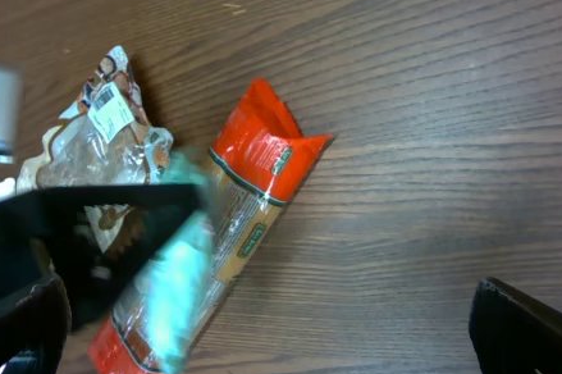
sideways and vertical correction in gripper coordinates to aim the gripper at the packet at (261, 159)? The gripper should go 0.006 m left and 0.070 m down.
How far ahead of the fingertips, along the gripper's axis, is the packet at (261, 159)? Close to 0.214 m.
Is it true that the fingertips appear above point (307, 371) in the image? Yes.
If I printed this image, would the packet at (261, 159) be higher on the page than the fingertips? Yes.
